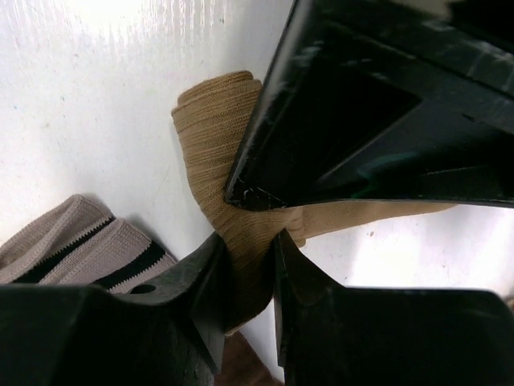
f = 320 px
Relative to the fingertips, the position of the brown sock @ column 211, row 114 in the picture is higher.
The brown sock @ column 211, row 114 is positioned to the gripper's left.
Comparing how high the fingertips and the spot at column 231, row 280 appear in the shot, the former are higher.
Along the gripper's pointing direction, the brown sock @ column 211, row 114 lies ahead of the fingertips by 13 millimeters.
